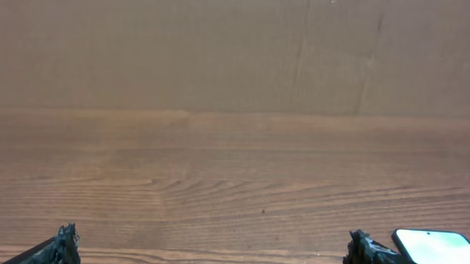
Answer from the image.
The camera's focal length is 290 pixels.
**Question:** Along the gripper's pointing direction, how far is the fingertip plane from the phone?
A. 14.7 cm
B. 25.8 cm
C. 8.4 cm
**Answer:** A.

**Question:** Determine the left-right offset of the phone from the fingertips.
A. right by 23.7 cm
B. left by 23.7 cm
**Answer:** A.

